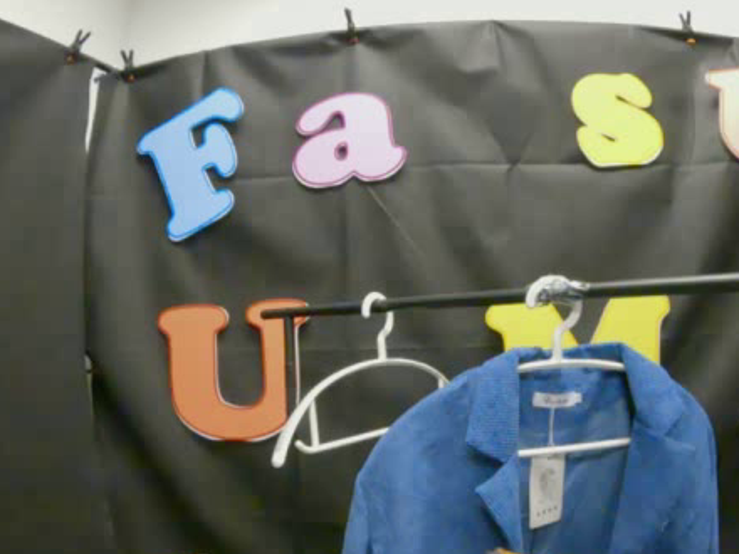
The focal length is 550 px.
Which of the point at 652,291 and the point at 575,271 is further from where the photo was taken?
the point at 575,271

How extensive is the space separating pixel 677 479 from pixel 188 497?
87.0 centimetres

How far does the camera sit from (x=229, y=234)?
101.0 cm

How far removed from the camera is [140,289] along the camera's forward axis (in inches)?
39.44

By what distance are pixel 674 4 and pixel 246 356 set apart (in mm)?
1387

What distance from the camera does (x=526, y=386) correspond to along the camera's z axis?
1.615 feet

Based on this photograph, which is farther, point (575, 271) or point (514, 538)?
point (575, 271)

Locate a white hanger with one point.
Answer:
(556, 358)

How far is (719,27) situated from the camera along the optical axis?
935mm

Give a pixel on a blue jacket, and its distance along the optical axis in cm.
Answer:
[439, 546], 42.7 cm

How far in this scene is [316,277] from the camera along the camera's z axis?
97.8cm

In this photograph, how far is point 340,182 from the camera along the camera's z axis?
0.996m

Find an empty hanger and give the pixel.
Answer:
(351,388)

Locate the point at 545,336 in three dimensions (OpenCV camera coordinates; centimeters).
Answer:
(29.8, 11.0, 87.0)

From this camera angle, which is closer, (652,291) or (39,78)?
(652,291)

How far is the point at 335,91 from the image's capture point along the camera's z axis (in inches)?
40.96

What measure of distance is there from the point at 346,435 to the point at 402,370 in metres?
0.165

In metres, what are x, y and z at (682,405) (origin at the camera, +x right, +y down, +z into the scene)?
(0.308, 0.134, 0.447)

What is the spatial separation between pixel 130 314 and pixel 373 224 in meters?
0.517

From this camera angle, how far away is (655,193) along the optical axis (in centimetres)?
91.9
